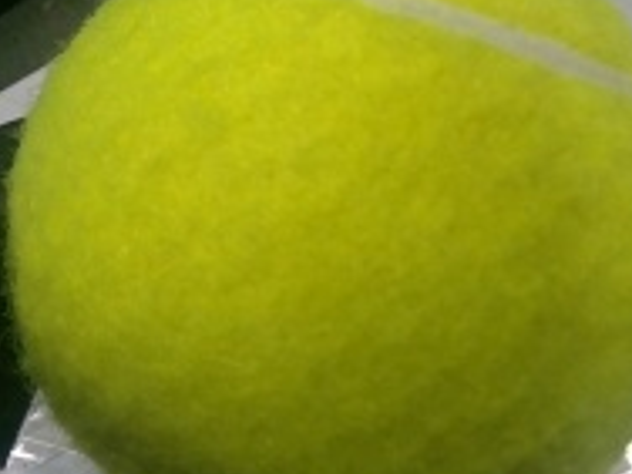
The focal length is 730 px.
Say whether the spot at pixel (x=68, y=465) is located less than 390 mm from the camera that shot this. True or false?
True
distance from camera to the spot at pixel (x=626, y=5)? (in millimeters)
Approx. 223 mm
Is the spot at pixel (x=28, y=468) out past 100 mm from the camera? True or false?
True
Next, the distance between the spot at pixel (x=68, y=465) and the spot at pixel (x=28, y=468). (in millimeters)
Approx. 12 mm
